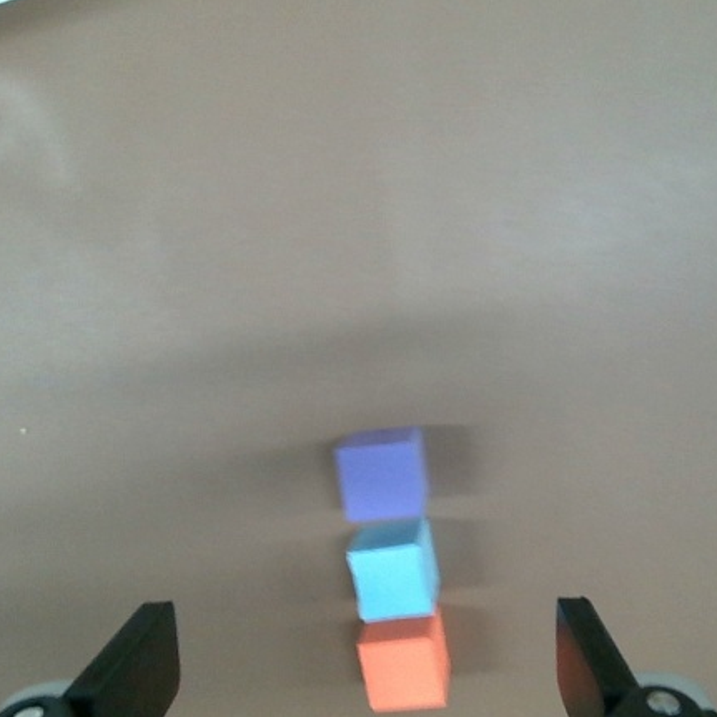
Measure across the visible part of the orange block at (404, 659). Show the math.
Physical size ≈ 7.1 cm
Endpoints: (397, 621), (414, 709)
Apparent size = √((414 - 397)² + (709 - 621)²) = 90 px
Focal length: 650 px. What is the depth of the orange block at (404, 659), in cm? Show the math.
Depth = focal length · physical size / apparent size = 650 · 7.1 / 90 = 51.3 cm
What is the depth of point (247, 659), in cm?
61.2
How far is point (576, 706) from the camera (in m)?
0.133
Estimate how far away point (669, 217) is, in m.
0.503
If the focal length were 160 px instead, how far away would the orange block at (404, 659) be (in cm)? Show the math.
Depth = focal length · physical size / apparent size = 160 · 7.1 / 90 = 12.6 cm
